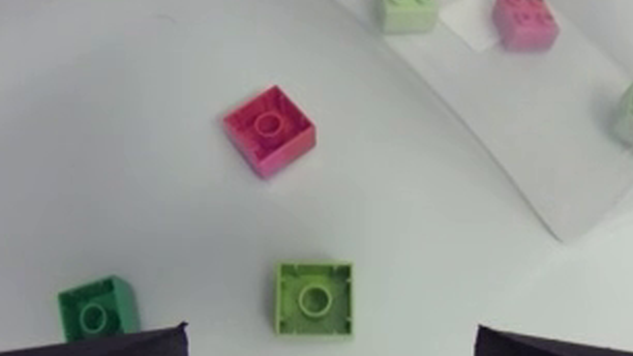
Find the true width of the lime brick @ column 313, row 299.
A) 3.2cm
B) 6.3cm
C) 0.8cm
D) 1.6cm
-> A) 3.2cm
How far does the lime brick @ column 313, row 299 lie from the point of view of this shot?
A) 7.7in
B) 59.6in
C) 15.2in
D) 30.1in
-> A) 7.7in
